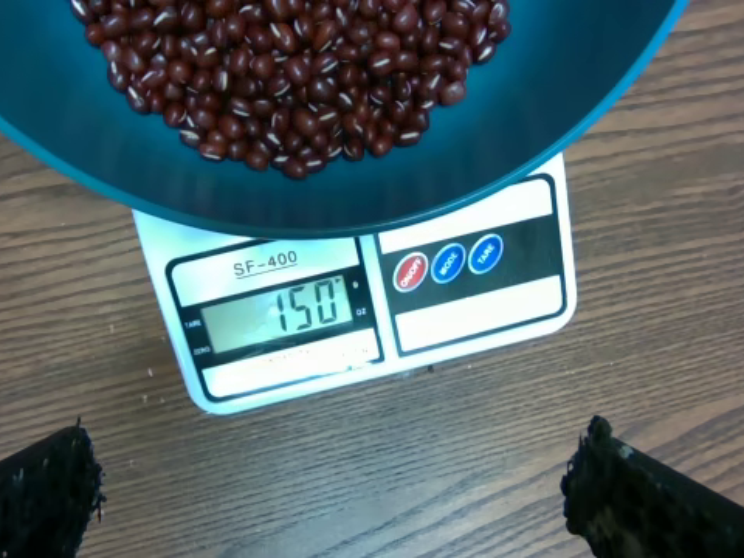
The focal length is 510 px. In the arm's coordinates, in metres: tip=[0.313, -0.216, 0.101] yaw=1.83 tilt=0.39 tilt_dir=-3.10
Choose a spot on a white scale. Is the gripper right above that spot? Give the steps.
White scale: at (303, 316)
Where the gripper would land: (319, 351)
Gap right in the image ~ -0.006 m
Gap up in the image ~ 0.013 m
Image right, in the arm's axes = (cos(yaw), sin(yaw)) = (cos(1.83), sin(1.83)) = (-0.256, 0.967)
Image up, in the arm's axes = (-sin(yaw), cos(yaw)) = (-0.967, -0.256)
Move = gap right * image right + gap up * image up = -0.006 * (-0.256, 0.967) + 0.013 * (-0.967, -0.256) = (-0.011, -0.009) m
New position = tip + move = (0.313, -0.216) + (-0.011, -0.009) = (0.302, -0.225) m
Distance to move = sqrt((-0.011)**2 + (-0.009)**2) = 0.014 m
Lined up (within 0.02 m)? 0.014 < 0.02, so yes
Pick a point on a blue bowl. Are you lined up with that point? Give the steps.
Blue bowl: at (6, 48)
Where the gripper would land: (319, 351)
Gap right in the image ~ -0.072 m
Gap up in the image ~ 0.081 m
Image right, in the arm's axes = (cos(yaw), sin(yaw)) = (cos(1.83), sin(1.83)) = (-0.256, 0.967)
Image up, in the arm's axes = (-sin(yaw), cos(yaw)) = (-0.967, -0.256)
Move = gap right * image right + gap up * image up = -0.072 * (-0.256, 0.967) + 0.081 * (-0.967, -0.256) = (-0.060, -0.090) m
New position = tip + move = (0.313, -0.216) + (-0.060, -0.090) = (0.253, -0.306) m
Distance to move = sqrt((-0.060)**2 + (-0.090)**2) = 0.108 m
Lined up (within 0.02 m)? 0.108 >= 0.02, so no
